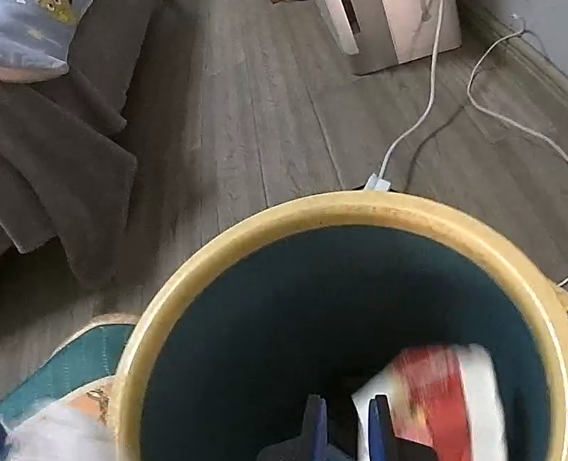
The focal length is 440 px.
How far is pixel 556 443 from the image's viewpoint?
0.461 feet

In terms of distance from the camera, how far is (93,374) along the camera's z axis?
0.973ft

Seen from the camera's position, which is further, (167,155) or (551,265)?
(167,155)

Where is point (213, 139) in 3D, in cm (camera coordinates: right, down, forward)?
(-14.6, -18.8, 87.5)

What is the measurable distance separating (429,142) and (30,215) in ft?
2.090

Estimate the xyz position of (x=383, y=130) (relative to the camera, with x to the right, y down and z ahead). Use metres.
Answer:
(0.160, -0.169, 0.697)

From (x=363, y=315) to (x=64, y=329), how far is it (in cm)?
62.8

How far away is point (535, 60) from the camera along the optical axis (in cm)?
59.5

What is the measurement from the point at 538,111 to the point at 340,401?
1.801 feet

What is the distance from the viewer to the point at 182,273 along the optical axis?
0.895 ft

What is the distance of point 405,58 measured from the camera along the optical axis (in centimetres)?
79.6

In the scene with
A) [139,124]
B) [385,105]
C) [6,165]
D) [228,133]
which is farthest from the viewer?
[139,124]

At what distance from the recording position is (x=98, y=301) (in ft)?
2.363

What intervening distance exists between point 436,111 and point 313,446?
0.690 metres

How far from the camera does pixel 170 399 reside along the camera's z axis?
25.7 cm

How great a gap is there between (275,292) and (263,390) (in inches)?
3.67

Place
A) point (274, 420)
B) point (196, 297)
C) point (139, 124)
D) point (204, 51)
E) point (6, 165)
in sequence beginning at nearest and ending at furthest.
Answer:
point (196, 297), point (274, 420), point (6, 165), point (139, 124), point (204, 51)

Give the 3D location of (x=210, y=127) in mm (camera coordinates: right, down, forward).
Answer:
(-160, -222, 909)

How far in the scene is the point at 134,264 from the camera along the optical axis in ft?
2.408

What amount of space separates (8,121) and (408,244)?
0.627 m

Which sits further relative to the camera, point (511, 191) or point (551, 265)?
point (511, 191)

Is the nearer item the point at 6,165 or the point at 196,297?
the point at 196,297

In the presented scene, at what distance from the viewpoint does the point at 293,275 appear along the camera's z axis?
0.957ft
